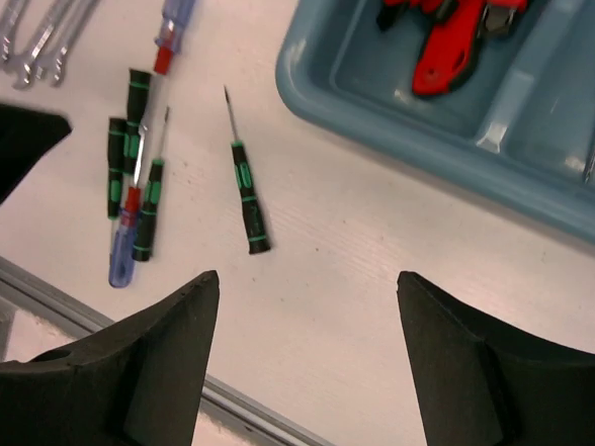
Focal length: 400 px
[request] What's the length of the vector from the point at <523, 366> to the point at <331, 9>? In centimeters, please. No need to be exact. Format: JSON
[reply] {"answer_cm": 22}
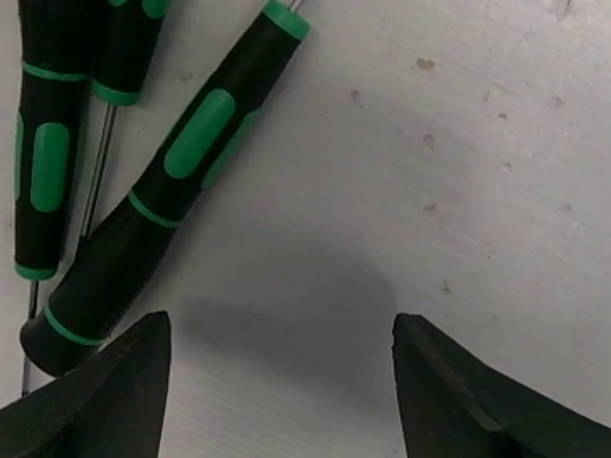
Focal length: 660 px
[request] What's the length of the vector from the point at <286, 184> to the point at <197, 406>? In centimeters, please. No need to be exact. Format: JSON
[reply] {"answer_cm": 6}
